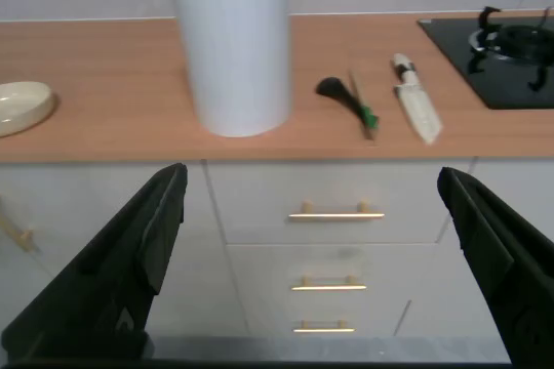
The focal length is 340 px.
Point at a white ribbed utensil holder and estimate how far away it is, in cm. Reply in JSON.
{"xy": [234, 63], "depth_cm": 38.4}
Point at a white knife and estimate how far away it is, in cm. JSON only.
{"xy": [416, 99], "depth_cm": 50.9}
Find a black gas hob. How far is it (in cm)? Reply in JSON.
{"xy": [527, 51], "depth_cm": 61.6}
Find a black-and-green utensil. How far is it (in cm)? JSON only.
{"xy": [350, 100], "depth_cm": 49.9}
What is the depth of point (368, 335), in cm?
90.8
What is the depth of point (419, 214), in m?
0.55
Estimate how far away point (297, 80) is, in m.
0.57
